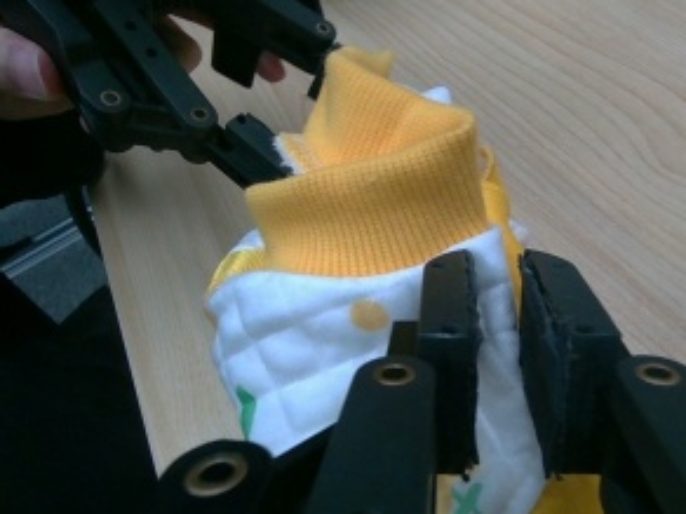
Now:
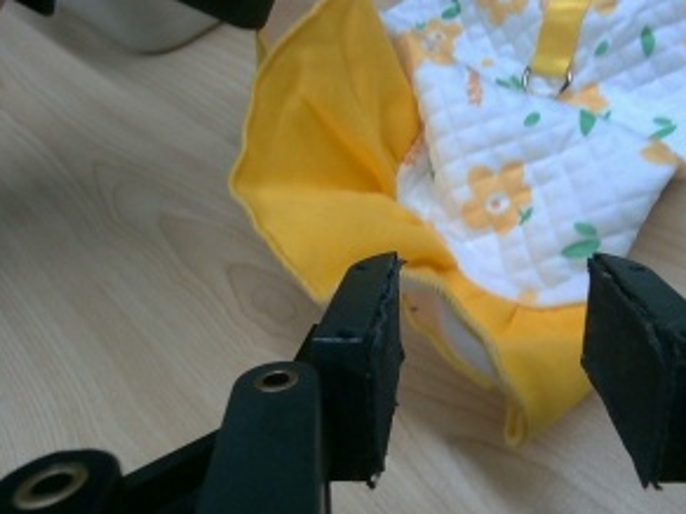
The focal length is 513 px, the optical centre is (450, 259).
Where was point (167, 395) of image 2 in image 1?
hidden
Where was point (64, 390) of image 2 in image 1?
hidden
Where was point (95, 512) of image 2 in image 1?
on the gripper
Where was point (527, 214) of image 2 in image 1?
moved
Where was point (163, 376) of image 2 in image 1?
hidden
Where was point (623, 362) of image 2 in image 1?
on the gripper
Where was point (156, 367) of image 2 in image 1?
hidden
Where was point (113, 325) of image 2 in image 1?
hidden
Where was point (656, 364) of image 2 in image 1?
on the gripper
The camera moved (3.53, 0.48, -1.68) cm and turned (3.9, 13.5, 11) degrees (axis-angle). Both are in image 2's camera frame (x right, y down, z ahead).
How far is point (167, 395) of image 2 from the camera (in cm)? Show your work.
In image 1: hidden, so can't triangulate
Estimated depth ≈ 19.0 cm
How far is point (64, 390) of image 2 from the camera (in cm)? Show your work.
In image 1: hidden, so can't triangulate
Estimated depth ≈ 19.7 cm
